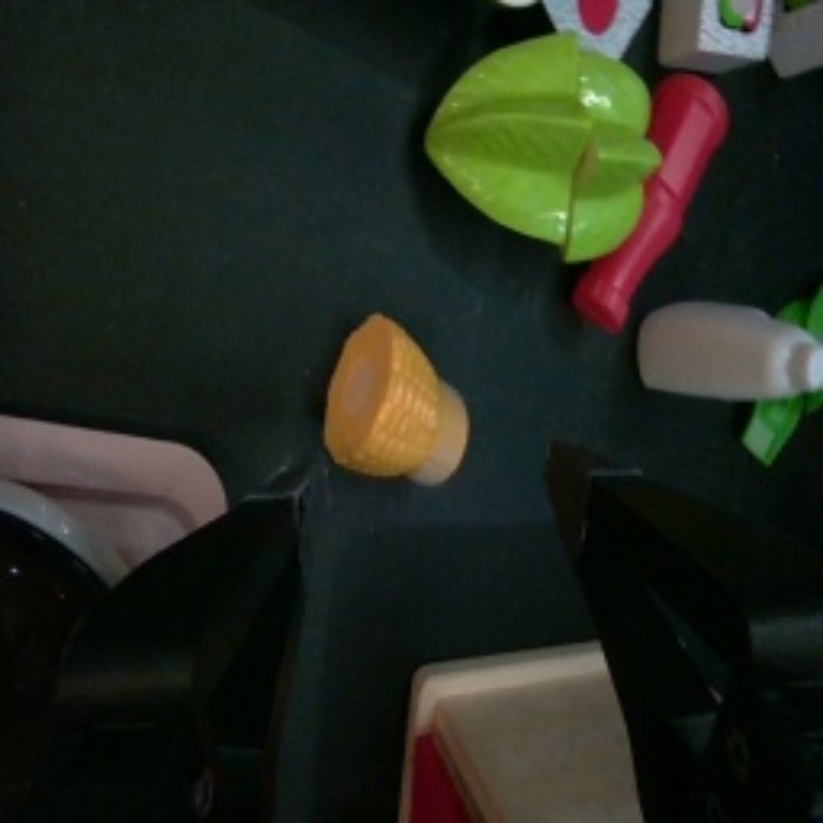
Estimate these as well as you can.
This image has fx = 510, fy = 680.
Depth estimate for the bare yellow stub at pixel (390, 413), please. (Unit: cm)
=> 15.1 centimeters
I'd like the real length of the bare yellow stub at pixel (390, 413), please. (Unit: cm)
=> 4.7 centimeters
